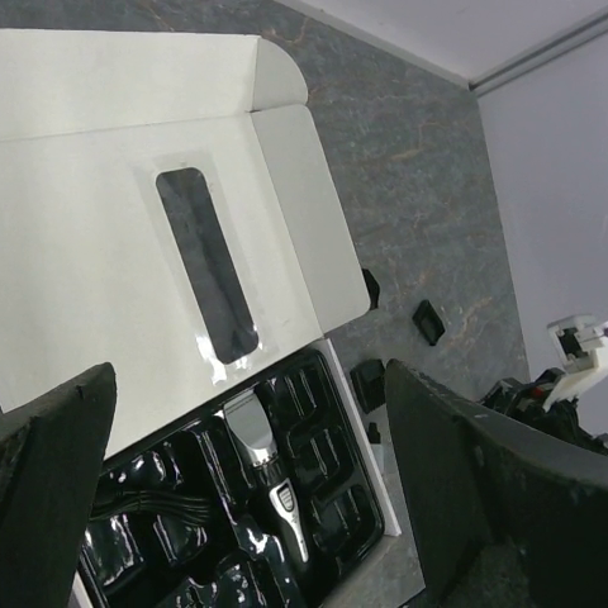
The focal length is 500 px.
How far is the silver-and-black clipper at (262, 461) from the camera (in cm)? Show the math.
Physical span ≈ 15.5 cm
Endpoints: (237, 397), (306, 569)
Span in the image = √((306 − 237)² + (569 − 397)²) = 185 px
Depth = focal length × physical span / span in the image = 500 × 15.5 / 185 = 41.9 cm
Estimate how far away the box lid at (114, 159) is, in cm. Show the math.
Physical span ≈ 25.8 cm
Endpoints: (59, 32), (217, 393)
Span in the image = √((217 − 59)² + (393 − 32)²) = 394 px
Depth = focal length × physical span / span in the image = 500 × 25.8 / 394 = 32.7 cm
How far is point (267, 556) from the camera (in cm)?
38.9
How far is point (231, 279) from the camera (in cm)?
39.4
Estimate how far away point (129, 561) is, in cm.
33.4
